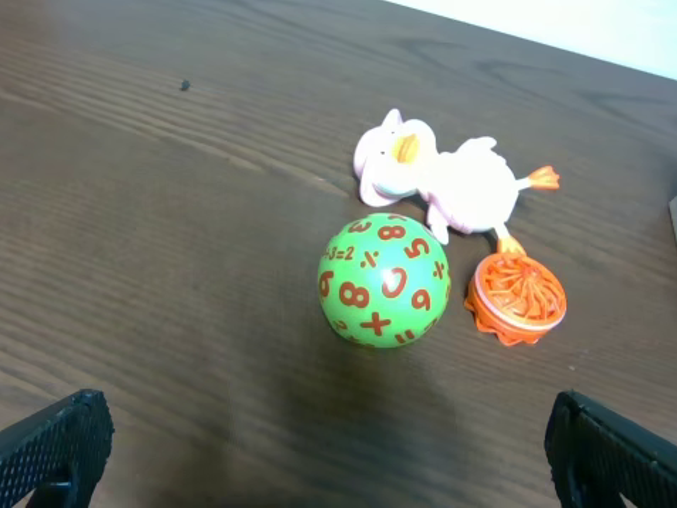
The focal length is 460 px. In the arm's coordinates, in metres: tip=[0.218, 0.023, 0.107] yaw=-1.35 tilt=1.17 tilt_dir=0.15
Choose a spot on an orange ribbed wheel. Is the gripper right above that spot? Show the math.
Orange ribbed wheel: pixel (518, 297)
Spot straight below the gripper: below the image
Offset right in the image ≈ 0.124 m
Offset up in the image ≈ 0.108 m
Image right, in the arm's axes = (cos(yaw), sin(yaw)) = (cos(-1.35), sin(-1.35)) = (0.219, -0.976)
Image up, in the arm's axes = (-sin(yaw), cos(yaw)) = (0.976, 0.219)
Move = offset right × image right + offset up × image up = 0.124 × (0.219, -0.976) + 0.108 × (0.976, 0.219) = (0.133, -0.097) m
Target = tip + move = (0.218, 0.023) + (0.133, -0.097) = (0.351, -0.074) m
Length of the move = √(0.133² + (-0.097)²) = 0.165 m
Lined up (within 0.02 m)? 0.165 ≥ 0.02, so no
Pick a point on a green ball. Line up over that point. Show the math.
Green ball: pixel (382, 268)
Spot straight below the gripper: below the image
Offset right in the image ≈ 0.036 m
Offset up in the image ≈ 0.089 m
Image right, in the arm's axes = (cos(yaw), sin(yaw)) = (cos(-1.35), sin(-1.35)) = (0.219, -0.976)
Image up, in the arm's axes = (-sin(yaw), cos(yaw)) = (0.976, 0.219)
Move = offset right × image right + offset up × image up = 0.036 × (0.219, -0.976) + 0.089 × (0.976, 0.219) = (0.095, -0.016) m
Target = tip + move = (0.218, 0.023) + (0.095, -0.016) = (0.313, 0.007) m
Length of the move = √(0.095² + (-0.016)²) = 0.096 m
Already lined up (within 0.02 m)? 0.096 ≥ 0.02, so no
